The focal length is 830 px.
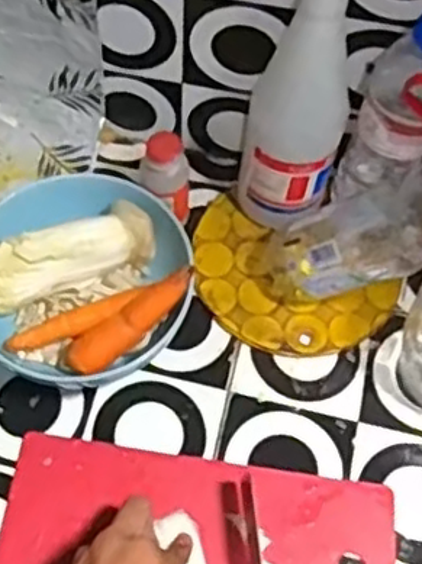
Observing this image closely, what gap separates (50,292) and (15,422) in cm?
10.2

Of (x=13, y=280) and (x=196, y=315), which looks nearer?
(x=13, y=280)

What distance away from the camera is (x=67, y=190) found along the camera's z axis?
643mm

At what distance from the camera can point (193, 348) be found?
0.666 meters

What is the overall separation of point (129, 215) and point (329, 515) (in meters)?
0.261

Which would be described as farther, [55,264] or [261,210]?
[261,210]

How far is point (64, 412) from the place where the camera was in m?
0.640

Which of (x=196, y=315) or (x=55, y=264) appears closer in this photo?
(x=55, y=264)

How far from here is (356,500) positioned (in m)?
0.616

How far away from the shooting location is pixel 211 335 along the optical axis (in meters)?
0.670

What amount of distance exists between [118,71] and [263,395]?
0.286 meters

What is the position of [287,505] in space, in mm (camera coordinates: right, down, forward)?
(54, 159, 611)

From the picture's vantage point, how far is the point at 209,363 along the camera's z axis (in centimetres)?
66.1

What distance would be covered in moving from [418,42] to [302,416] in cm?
28.4

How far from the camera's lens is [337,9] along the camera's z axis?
0.525 m

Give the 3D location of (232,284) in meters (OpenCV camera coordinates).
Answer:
(0.017, 0.002, 0.683)

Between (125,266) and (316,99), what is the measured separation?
20.0 cm

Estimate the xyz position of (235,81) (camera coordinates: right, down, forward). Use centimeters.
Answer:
(1.9, -15.6, 64.4)

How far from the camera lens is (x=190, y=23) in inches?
24.38

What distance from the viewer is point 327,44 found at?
1.790 feet

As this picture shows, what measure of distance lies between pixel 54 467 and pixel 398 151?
33.9 centimetres
